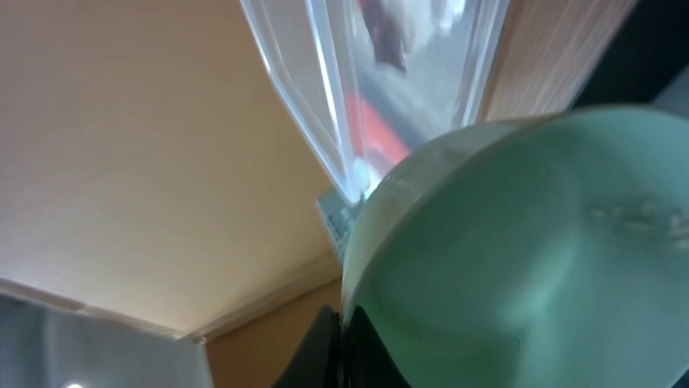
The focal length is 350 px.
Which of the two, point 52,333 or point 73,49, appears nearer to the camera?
point 73,49

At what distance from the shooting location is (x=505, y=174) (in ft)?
0.37

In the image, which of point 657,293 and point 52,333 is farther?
point 52,333

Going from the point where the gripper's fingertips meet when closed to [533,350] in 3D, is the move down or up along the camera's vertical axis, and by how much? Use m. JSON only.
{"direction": "down", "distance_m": 0.027}

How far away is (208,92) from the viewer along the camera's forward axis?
621 mm

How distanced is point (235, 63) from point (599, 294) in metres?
0.61

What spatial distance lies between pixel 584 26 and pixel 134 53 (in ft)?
1.86

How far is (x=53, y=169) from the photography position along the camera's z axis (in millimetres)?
595

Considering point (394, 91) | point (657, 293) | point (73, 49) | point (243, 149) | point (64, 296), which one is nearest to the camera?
point (657, 293)

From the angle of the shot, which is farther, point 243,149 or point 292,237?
point 292,237

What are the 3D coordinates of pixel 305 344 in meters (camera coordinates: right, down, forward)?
(-0.007, 0.030, 0.070)

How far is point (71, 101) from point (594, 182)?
0.66 m

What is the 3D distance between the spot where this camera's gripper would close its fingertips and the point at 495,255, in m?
0.07

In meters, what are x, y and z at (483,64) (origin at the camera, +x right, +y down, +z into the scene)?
(0.088, -0.080, 0.215)

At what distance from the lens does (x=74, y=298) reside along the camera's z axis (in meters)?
0.86

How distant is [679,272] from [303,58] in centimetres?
33.2

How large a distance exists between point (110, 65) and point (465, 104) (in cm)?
51.9

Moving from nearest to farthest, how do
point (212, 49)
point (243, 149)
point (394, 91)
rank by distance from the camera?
point (394, 91), point (212, 49), point (243, 149)

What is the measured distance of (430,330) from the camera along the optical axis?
0.454 ft

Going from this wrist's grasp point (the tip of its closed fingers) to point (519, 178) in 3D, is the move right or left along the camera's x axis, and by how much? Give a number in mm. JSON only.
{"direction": "right", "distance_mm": 59}

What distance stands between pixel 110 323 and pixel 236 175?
0.64 metres

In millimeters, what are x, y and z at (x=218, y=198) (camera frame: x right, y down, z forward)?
(-298, 14, 843)

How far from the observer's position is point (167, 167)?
70.3 cm

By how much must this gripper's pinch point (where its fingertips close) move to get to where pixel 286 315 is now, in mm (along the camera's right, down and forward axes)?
(-205, 425, 1220)

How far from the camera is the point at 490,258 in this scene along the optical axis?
0.432 feet

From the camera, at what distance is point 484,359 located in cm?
13.8

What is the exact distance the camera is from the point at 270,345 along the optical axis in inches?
49.75
